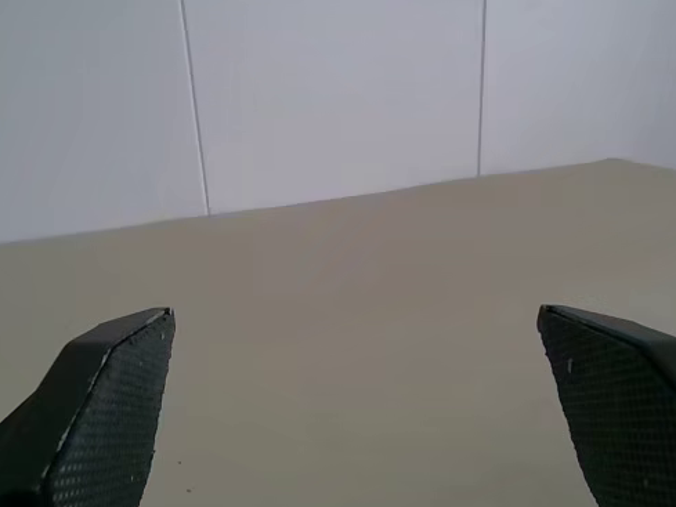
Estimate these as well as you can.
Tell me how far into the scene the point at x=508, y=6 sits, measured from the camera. 78.6 cm.
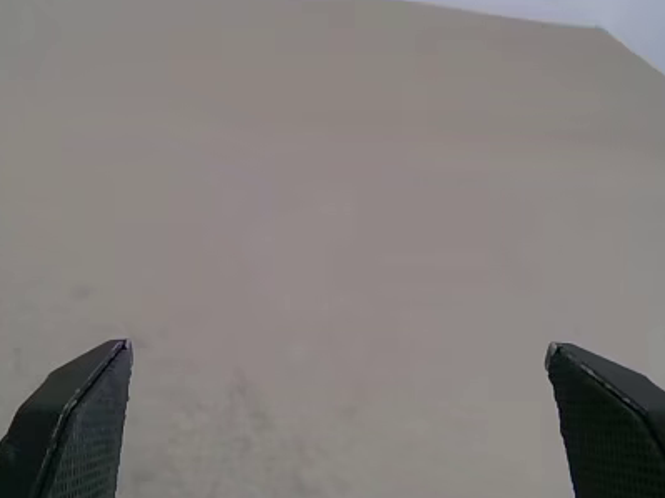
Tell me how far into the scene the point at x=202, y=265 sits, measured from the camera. 26.0 cm.
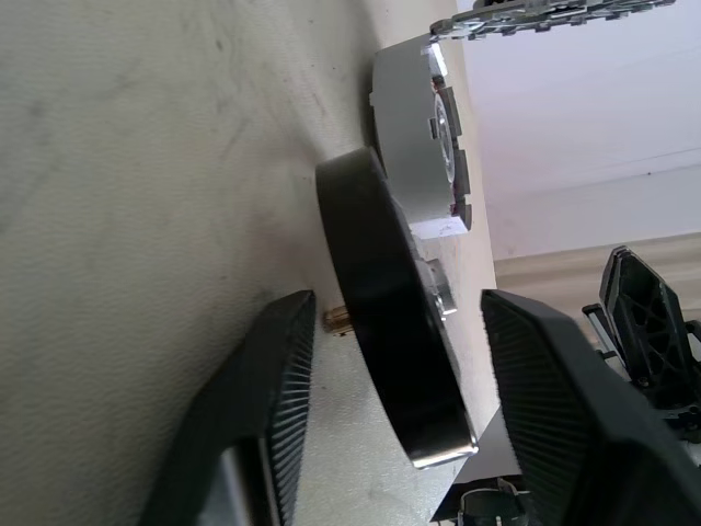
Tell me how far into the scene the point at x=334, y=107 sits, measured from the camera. 15.0 cm.
